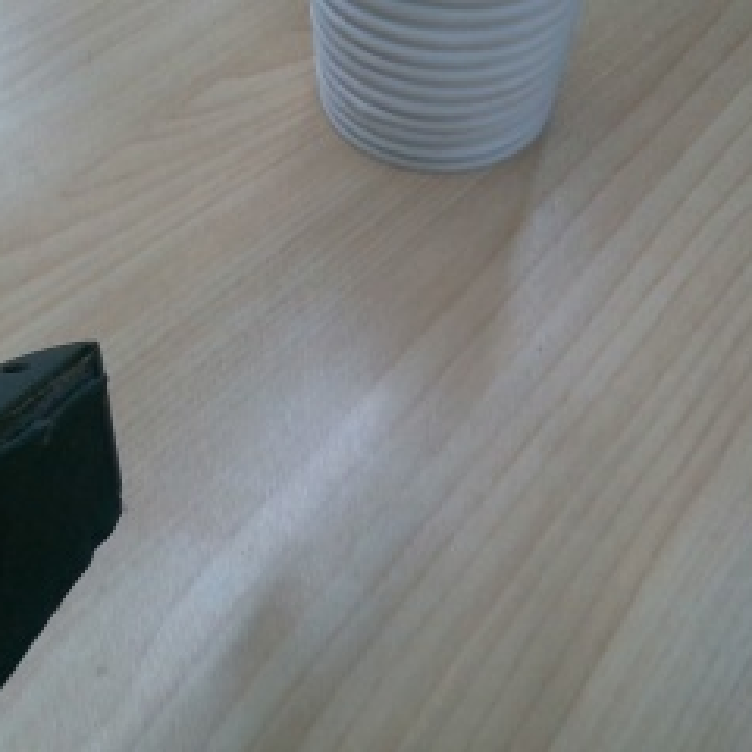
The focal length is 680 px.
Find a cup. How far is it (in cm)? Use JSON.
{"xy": [440, 70], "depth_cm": 16.5}
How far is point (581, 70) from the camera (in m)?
0.216
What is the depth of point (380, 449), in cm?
15.8
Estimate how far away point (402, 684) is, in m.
0.136
